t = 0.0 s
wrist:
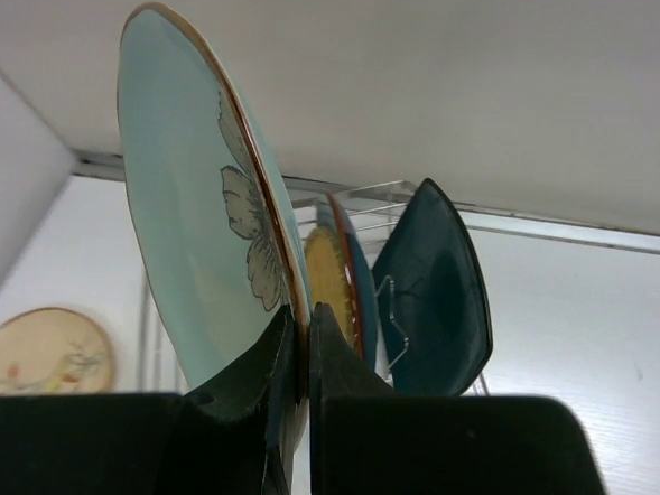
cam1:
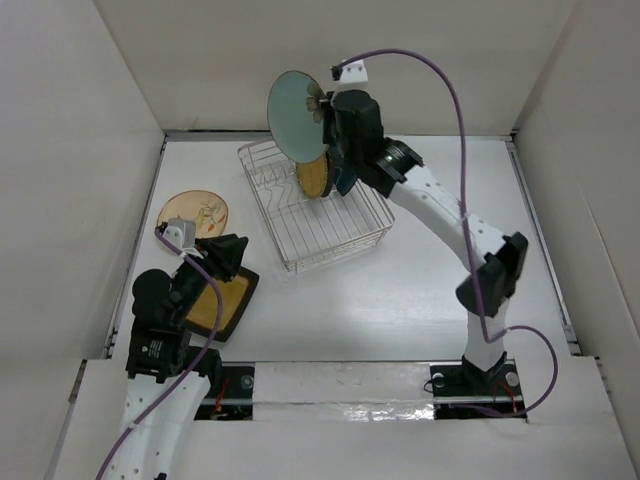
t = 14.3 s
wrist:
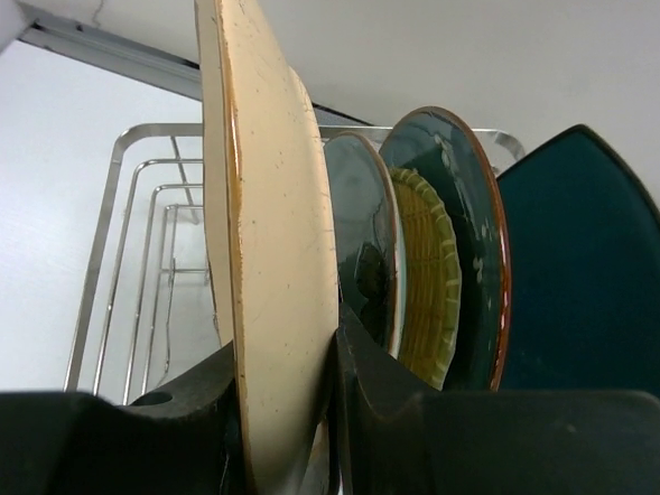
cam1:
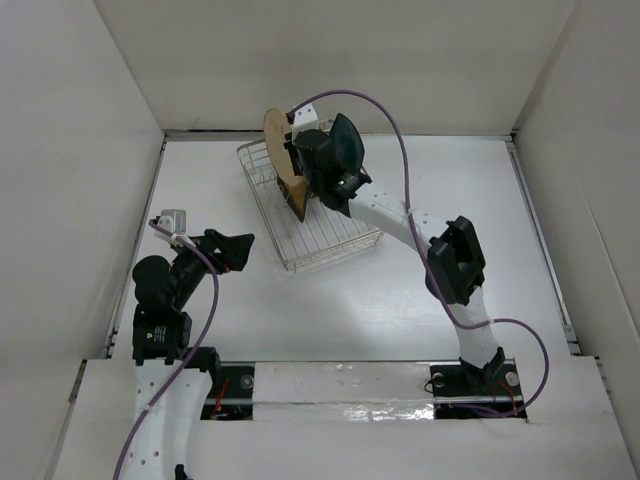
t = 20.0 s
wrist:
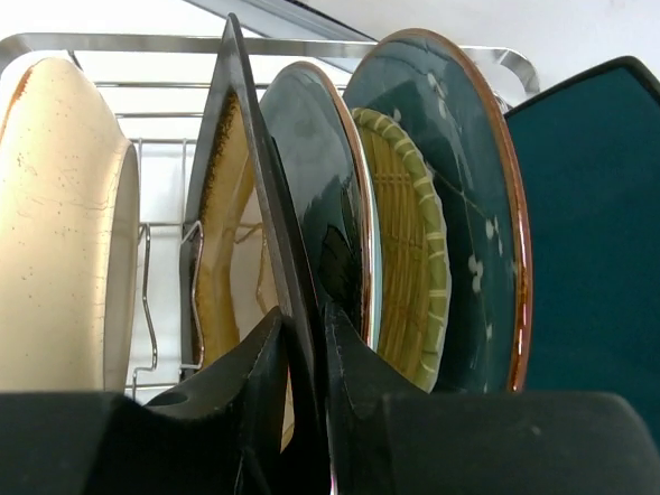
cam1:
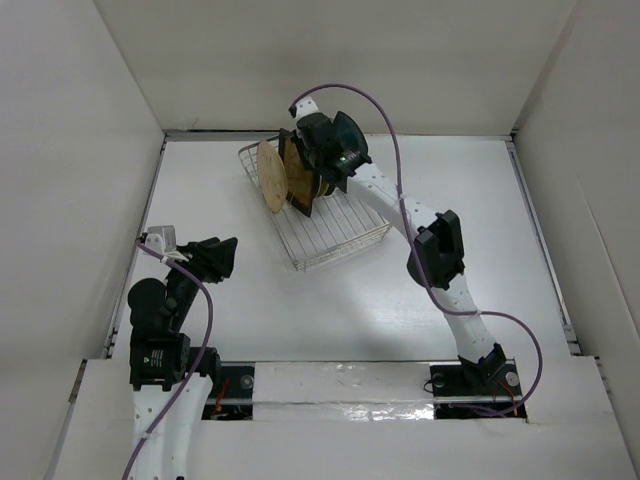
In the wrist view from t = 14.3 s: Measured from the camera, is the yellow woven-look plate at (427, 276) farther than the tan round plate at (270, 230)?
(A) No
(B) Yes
B
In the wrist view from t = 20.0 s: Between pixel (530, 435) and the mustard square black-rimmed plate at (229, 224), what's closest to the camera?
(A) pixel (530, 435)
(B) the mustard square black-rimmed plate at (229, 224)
A
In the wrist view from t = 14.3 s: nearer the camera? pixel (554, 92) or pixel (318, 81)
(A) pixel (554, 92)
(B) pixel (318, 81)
A
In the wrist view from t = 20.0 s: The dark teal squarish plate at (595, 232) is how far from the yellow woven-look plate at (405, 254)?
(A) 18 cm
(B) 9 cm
B
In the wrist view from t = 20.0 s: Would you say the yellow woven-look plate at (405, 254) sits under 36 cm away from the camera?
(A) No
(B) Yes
B
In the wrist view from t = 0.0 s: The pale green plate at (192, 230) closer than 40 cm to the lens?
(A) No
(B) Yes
B
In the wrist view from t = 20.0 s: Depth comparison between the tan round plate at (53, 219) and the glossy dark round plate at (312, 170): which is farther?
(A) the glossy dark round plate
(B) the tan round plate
A
